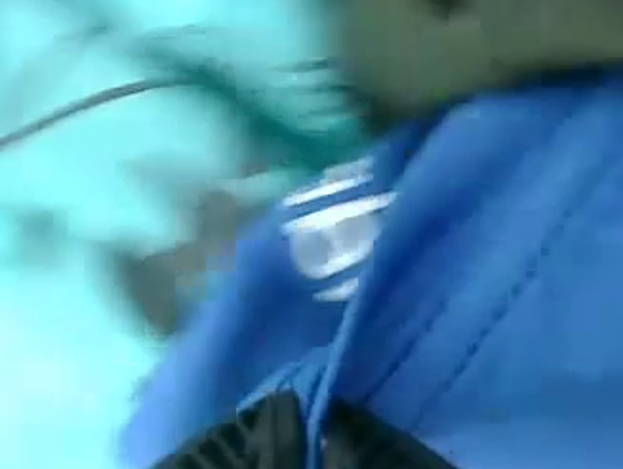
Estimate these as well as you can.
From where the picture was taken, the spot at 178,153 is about 7 inches away.
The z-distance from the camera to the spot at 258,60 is 8 inches.
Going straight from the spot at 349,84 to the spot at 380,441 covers 4 inches.
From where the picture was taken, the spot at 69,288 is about 8 inches away.
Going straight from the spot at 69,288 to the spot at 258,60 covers 3 inches.
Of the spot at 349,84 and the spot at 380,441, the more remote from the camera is the spot at 349,84.
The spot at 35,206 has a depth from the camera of 7 inches.
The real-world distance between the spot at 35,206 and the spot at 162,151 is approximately 1 inch.
